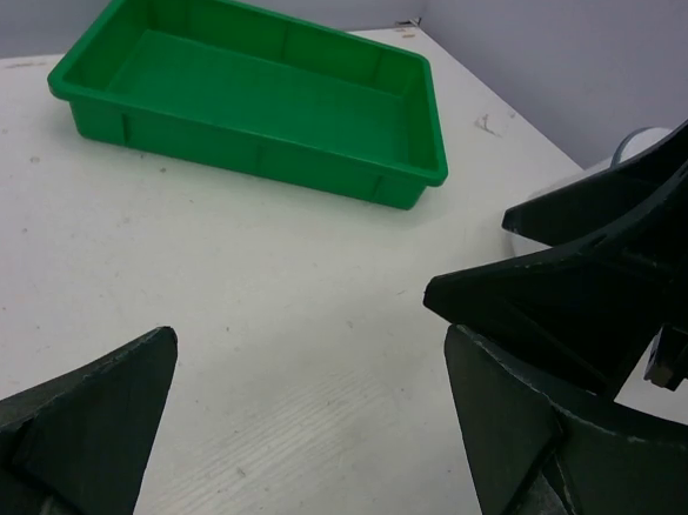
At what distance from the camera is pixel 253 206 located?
44.0 cm

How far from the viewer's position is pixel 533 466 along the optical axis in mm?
88

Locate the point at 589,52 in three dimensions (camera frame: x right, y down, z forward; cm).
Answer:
(34.5, -28.8, 64.0)

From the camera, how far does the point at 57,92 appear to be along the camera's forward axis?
1.262 feet

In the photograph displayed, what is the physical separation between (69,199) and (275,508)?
0.988 feet

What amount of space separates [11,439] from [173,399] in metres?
0.26

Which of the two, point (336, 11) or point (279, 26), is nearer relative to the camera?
point (279, 26)

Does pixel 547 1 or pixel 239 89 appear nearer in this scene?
pixel 239 89

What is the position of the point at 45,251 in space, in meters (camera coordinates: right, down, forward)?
(-0.233, -0.005, 0.353)

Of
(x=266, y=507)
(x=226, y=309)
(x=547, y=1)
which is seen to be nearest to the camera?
(x=266, y=507)

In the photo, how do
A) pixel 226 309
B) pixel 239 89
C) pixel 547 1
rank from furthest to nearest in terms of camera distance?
pixel 547 1, pixel 239 89, pixel 226 309

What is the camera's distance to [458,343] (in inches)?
5.48

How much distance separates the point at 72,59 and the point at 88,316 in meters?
0.24

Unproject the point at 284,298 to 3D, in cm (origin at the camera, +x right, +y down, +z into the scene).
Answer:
(-5.1, 3.4, 38.6)

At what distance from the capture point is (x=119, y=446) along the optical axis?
107 mm

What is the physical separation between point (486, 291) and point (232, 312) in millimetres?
239

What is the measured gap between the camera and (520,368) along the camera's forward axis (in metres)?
0.11

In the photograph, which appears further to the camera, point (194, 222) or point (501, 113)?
point (501, 113)

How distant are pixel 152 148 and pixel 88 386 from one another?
39.2 cm

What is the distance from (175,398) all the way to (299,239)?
179 mm

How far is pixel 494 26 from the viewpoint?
0.74 meters

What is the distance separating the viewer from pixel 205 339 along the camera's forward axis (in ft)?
1.13

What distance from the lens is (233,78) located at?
0.56 m
